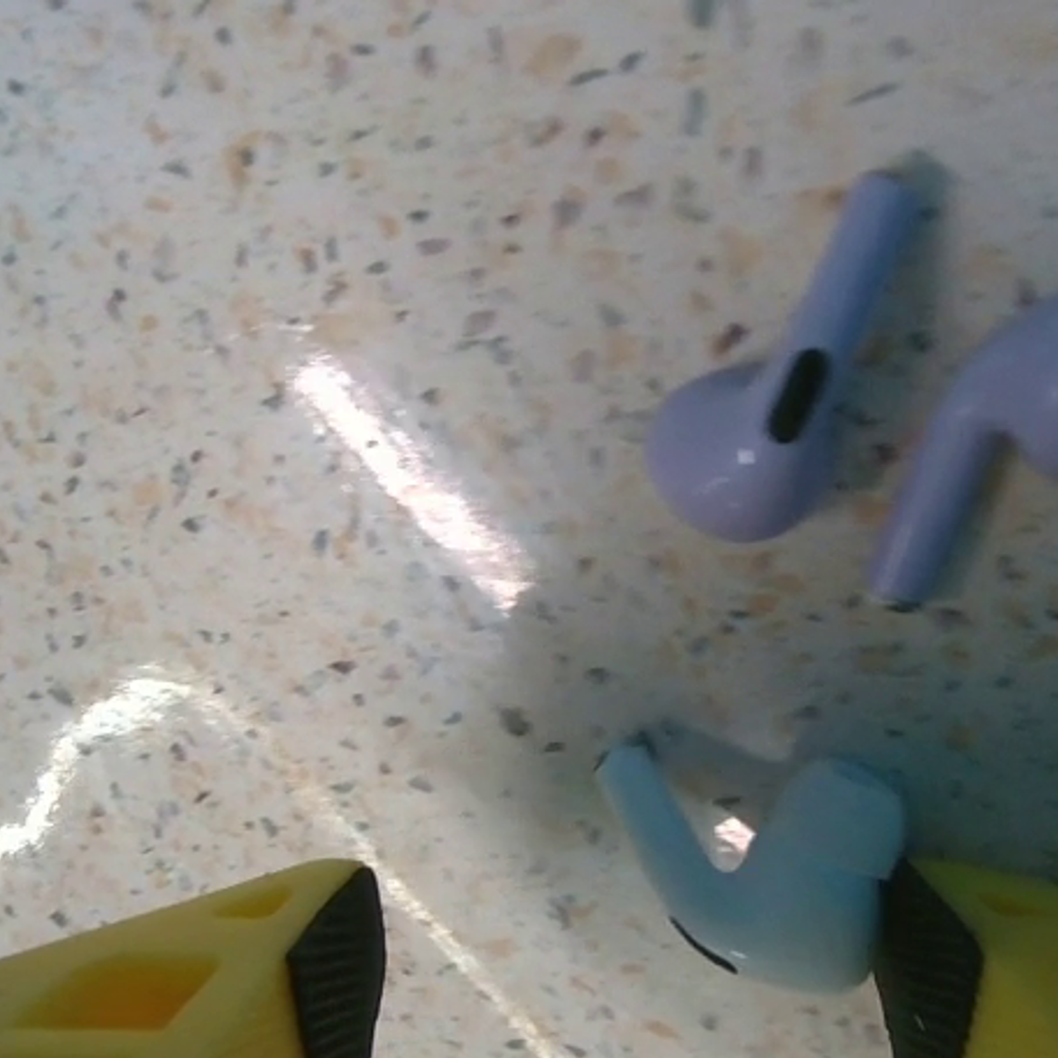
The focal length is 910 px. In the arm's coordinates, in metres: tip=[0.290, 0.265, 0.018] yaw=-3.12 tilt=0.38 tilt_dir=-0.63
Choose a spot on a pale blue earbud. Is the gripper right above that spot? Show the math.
Pale blue earbud: pixel (764, 896)
Going straight down, the gripper lands at: (635, 887)
Gap right in the picture ≈ 0.014 m
Gap up in the picture ≈ 0.004 m
Picture right, in the arm's axes = (cos(yaw), sin(yaw)) = (cos(-3.12), sin(-3.12)) = (-1.000, -0.022)
Picture up, in the arm's axes = (-sin(yaw), cos(yaw)) = (0.022, -1.000)
Move = gap right × picture right + gap up × picture up = 0.014 × (-1.000, -0.022) + 0.004 × (0.022, -1.000) = (-0.014, -0.004) m
New position = tip + move = (0.290, 0.265) + (-0.014, -0.004) = (0.276, 0.261) m
Distance to move = √((-0.014)² + (-0.004)²) = 0.015 m
Lined up (within 0.02 m)? 0.015 < 0.02, so yes
